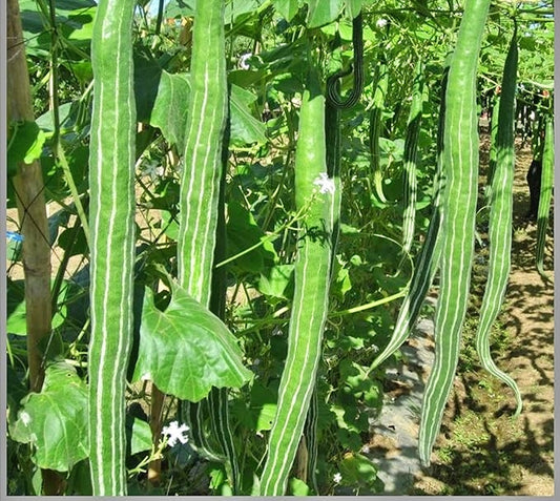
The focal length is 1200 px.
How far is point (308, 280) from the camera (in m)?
1.845
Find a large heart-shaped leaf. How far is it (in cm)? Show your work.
Pixel: (187, 349)
Endpoints: (142, 312), (240, 387)
Span in the image = sqrt((240 - 142)^2 + (387 - 312)^2) = 123 px
Real span: about 17.0 cm
Distance from the camera = focal length * real span / span in the image = 1200 * 17.0 / 123 = 165.9 cm
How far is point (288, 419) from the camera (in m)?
1.835
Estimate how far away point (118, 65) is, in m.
1.528
